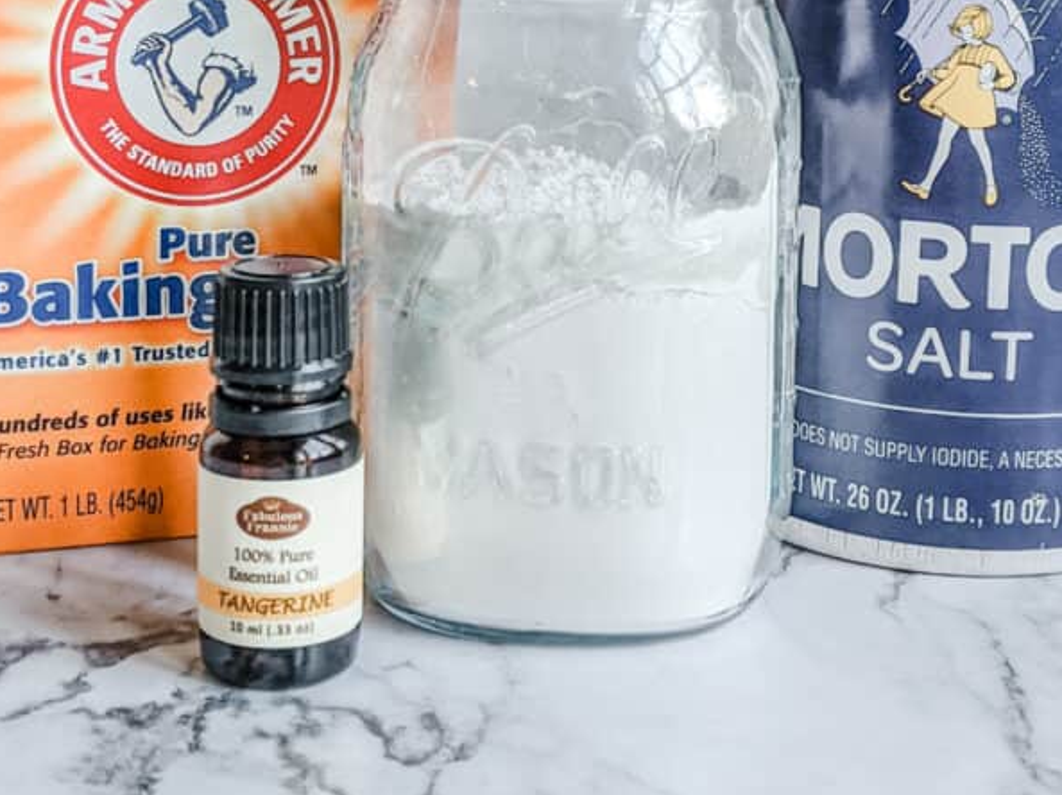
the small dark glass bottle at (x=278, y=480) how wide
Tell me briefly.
Approximately 0.027 meters.
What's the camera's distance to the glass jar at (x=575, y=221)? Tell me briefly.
Maybe 0.510 meters.
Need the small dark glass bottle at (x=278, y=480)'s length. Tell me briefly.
It's about 0.069 meters long.
